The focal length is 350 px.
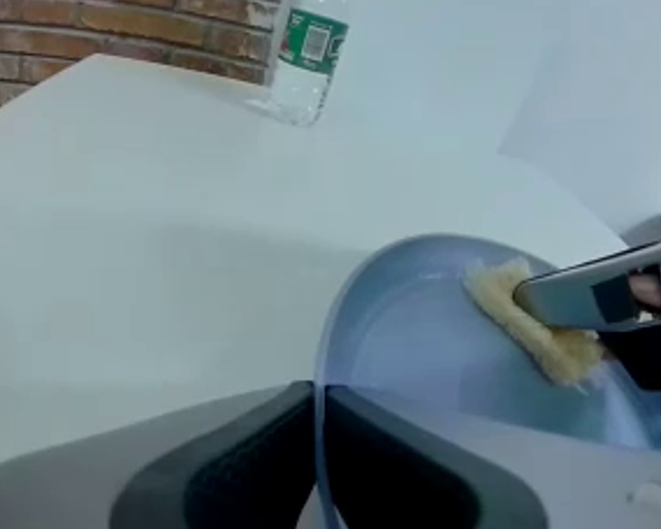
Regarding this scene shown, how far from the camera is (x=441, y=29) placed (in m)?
0.433

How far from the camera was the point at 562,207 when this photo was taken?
48.2 centimetres

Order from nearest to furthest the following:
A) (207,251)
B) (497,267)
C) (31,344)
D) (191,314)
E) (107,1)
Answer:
1. (31,344)
2. (191,314)
3. (207,251)
4. (497,267)
5. (107,1)

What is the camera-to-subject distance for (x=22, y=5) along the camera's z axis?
0.388 meters

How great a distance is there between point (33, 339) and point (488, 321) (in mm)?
222

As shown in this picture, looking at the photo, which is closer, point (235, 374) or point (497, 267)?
point (235, 374)

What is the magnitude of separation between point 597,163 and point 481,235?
0.674m

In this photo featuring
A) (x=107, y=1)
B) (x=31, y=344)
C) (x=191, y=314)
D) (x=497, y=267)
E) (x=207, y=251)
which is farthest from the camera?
(x=107, y=1)

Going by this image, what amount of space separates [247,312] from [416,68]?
470 millimetres

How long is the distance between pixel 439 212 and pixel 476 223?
0.043 metres

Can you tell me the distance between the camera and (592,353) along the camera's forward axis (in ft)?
0.588

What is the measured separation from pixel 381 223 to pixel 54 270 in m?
0.214

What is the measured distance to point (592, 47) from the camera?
1.609ft

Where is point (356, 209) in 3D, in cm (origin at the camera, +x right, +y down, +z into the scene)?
(2.0, -4.2, 26.8)

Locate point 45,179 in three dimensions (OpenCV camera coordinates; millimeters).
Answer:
(-177, -48, 175)

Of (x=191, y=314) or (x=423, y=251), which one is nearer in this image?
(x=191, y=314)

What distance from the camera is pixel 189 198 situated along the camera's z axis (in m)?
0.212

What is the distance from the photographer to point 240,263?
187 mm

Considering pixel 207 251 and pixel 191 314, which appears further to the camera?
pixel 207 251

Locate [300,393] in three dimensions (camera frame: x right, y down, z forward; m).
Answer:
(-0.009, 0.039, 0.104)

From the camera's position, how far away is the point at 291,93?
0.338 m

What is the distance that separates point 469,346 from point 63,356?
7.34 inches

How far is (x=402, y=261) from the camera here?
0.181 metres
